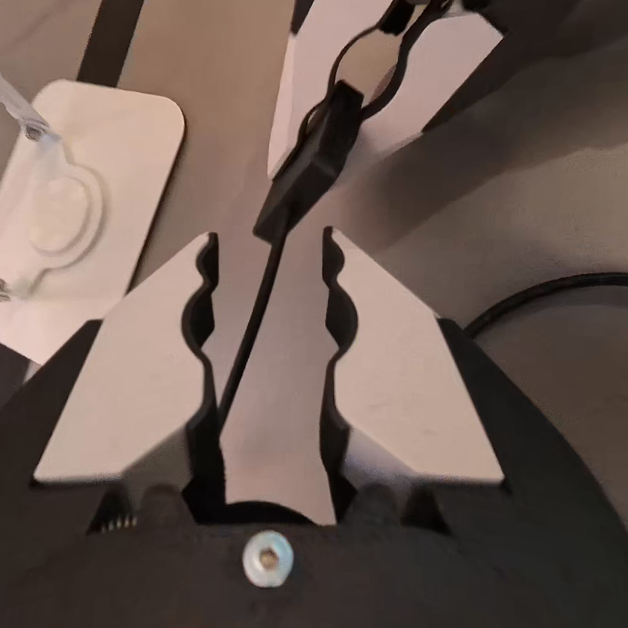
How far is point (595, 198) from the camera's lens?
0.748ft

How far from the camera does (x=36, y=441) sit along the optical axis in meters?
0.06

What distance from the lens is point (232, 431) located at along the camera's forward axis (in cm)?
26.4

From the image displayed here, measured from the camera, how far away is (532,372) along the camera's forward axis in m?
0.23

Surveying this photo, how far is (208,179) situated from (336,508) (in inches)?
9.01

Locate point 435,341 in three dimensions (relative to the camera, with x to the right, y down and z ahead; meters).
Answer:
(0.025, 0.005, 0.091)

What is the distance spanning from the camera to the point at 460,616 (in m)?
0.05

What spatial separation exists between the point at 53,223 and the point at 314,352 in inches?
9.09

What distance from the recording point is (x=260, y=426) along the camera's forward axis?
10.24 inches

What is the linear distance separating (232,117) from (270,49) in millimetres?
57

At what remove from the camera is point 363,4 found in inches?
5.48

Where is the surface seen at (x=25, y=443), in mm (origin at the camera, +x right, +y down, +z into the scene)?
(-48, 21, 64)

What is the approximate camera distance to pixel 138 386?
0.07m

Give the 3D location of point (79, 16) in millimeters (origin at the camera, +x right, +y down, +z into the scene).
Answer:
(-214, -270, 321)

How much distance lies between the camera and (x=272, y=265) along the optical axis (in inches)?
6.67

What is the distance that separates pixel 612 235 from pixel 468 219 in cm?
6.8
